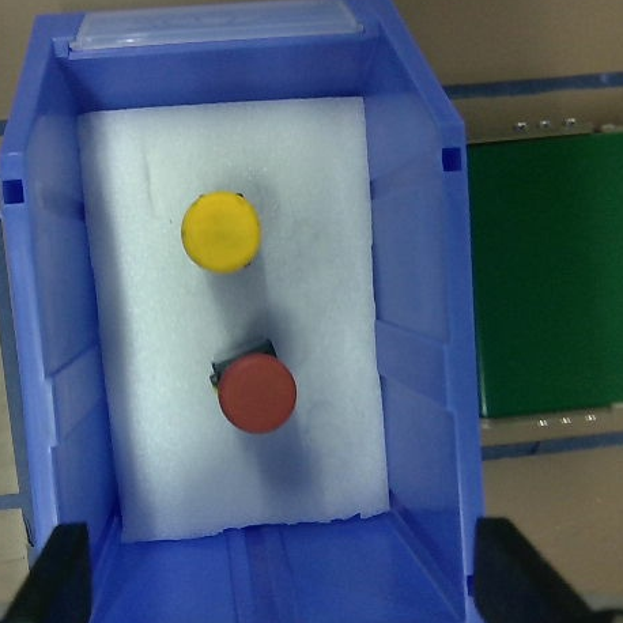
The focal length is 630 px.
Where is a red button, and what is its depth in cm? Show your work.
Position in the image: (256, 386)
Edge pixels: (229, 365), (284, 420)
Apparent size = √((284 - 229)² + (420 - 365)²) = 78 px
True size ≈ 3.8 cm
Distance from the camera = focal length × true size / apparent size = 630 × 3.8 / 78 = 30.7 cm
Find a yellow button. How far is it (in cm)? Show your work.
Position in the image: (219, 226)
Edge pixels: (221, 192), (221, 272)
Apparent size = 272 - 192 = 80 px
True size ≈ 3.9 cm
Distance from the camera = focal length × true size / apparent size = 630 × 3.9 / 80 = 30.7 cm
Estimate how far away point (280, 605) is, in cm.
30.9
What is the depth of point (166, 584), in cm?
34.1
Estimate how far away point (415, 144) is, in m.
0.304
